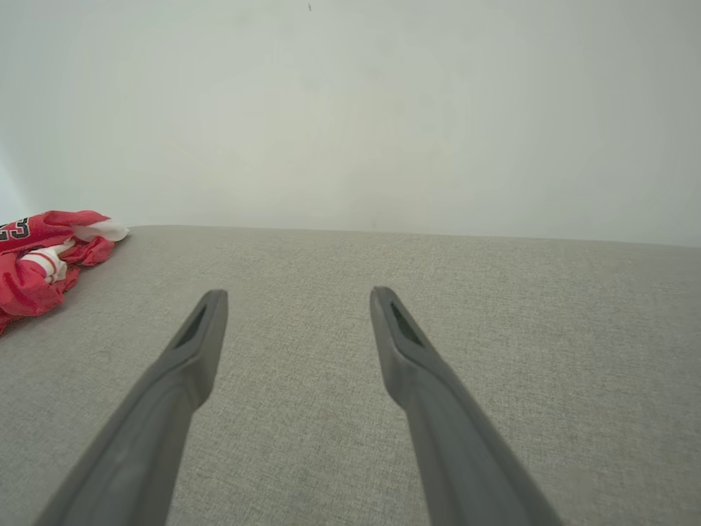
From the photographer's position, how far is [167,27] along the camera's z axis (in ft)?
1.846

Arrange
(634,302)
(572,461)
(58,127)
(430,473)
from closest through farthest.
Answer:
(430,473)
(572,461)
(634,302)
(58,127)

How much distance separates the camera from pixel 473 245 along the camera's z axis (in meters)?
0.364

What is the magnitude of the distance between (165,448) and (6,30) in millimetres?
1040

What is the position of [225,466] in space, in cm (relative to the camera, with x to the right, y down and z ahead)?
(-6.6, 10.8, 17.4)

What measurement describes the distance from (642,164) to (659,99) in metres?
0.070

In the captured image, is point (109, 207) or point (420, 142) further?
point (109, 207)

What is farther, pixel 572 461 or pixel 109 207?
pixel 109 207

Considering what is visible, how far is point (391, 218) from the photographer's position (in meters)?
0.589

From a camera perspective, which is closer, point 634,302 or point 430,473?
point 430,473

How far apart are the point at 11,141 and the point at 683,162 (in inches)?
51.47

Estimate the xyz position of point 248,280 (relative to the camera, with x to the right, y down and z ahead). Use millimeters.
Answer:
(-96, 17, 330)

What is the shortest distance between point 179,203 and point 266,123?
285mm

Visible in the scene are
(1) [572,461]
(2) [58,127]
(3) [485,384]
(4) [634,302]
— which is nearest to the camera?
(1) [572,461]

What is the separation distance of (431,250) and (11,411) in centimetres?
37.3

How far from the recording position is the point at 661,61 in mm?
408

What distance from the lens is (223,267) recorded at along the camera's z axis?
36.2 cm

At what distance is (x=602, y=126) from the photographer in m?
0.451

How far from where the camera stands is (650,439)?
6.59 inches

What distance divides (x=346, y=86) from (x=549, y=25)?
0.245m

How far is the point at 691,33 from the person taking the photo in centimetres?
39.0

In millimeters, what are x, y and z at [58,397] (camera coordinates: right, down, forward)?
(-211, 96, 225)

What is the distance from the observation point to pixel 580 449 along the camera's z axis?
0.167m
